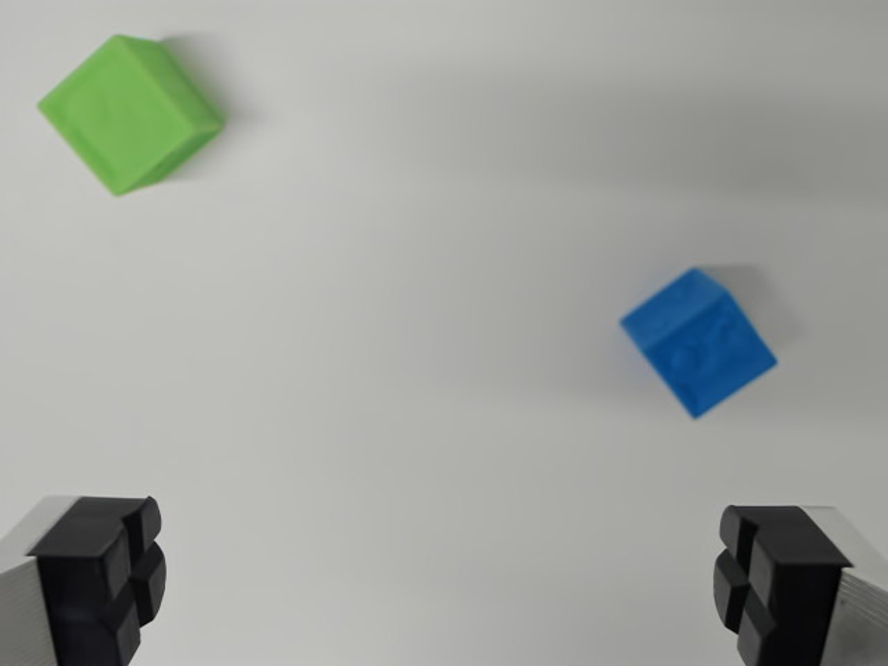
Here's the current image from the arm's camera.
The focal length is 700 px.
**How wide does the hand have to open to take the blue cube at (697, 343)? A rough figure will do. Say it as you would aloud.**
Five centimetres.

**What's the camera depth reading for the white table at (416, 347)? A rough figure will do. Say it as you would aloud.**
Forty-three centimetres.

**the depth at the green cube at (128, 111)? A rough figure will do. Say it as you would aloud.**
Thirty-four centimetres.

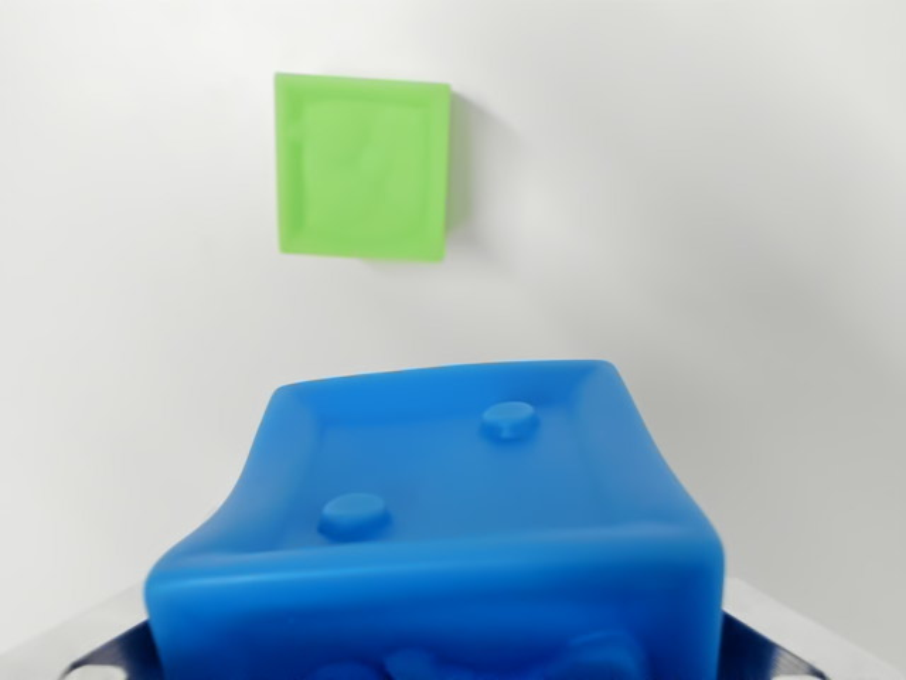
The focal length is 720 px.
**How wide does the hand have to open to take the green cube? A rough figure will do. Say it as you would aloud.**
Five centimetres.

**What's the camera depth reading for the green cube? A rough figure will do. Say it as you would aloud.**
Twenty-three centimetres.

